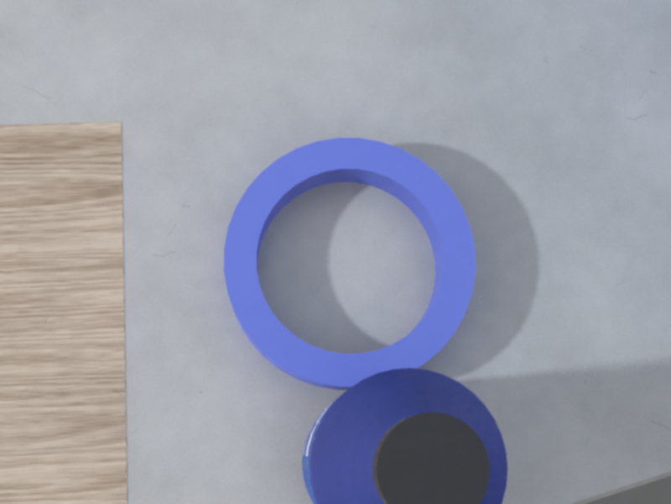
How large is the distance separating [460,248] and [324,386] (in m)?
0.080

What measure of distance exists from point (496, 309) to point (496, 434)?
14.0 cm

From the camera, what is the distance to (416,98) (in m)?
0.502

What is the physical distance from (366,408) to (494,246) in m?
0.170

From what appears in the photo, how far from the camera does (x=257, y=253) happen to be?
1.564 feet

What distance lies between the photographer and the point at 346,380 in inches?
17.91

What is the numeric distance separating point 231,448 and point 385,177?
0.128 m

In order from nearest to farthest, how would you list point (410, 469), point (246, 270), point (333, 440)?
1. point (410, 469)
2. point (333, 440)
3. point (246, 270)

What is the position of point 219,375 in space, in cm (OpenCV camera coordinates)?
(-4.8, 5.1, 47.6)

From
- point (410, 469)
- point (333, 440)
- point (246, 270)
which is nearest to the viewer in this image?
point (410, 469)

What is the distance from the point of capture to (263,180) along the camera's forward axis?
18.39 inches

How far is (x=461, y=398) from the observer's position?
0.348 m

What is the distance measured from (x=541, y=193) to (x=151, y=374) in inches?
7.23

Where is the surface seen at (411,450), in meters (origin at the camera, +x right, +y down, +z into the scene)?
(0.020, 0.052, 0.302)

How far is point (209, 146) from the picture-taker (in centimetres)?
49.3

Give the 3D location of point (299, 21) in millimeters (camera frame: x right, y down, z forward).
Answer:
(-16, -102, 505)

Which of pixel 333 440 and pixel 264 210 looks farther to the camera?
pixel 264 210

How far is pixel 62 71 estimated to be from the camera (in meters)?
0.495

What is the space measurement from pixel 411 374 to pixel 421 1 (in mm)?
216

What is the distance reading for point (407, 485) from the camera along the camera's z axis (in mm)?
300

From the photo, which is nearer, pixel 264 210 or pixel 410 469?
pixel 410 469

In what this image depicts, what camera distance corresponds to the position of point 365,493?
326 mm
